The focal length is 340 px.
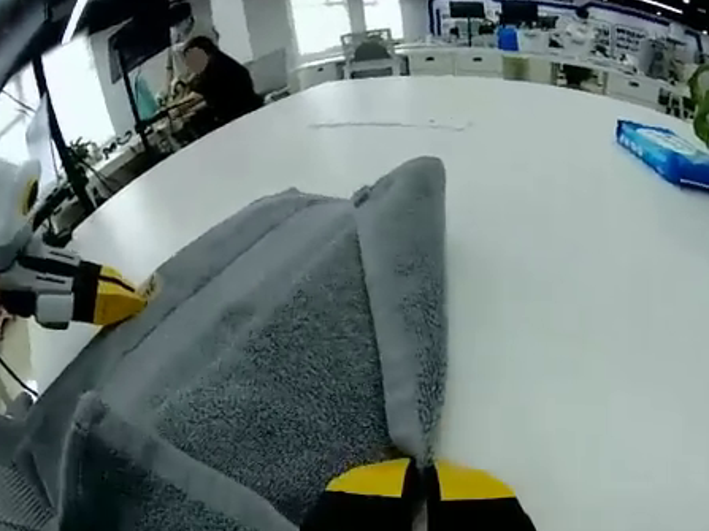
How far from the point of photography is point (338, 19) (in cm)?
445.8

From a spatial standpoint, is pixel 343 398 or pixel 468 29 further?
pixel 468 29

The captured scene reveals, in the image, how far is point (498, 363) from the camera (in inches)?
5.61

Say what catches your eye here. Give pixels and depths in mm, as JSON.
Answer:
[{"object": "blue packet", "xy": [671, 152], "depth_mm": 244}]

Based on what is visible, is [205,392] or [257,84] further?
[257,84]

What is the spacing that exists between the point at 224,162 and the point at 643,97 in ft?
8.64

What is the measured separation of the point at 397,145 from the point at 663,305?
0.35m

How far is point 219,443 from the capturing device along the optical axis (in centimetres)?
11.2

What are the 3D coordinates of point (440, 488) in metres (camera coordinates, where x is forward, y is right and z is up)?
(0.076, 0.022, -0.063)

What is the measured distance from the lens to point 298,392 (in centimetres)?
12.5

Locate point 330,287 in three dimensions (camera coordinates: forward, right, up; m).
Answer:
(0.163, -0.012, -0.011)

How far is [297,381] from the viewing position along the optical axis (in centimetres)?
12.9

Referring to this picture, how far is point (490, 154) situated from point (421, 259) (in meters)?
0.24

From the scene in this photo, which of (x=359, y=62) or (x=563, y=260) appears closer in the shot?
(x=563, y=260)

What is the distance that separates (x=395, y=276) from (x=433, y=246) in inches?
1.14

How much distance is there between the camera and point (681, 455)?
0.241ft

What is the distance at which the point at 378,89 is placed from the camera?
0.81 meters

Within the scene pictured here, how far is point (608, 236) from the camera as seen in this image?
0.20 meters
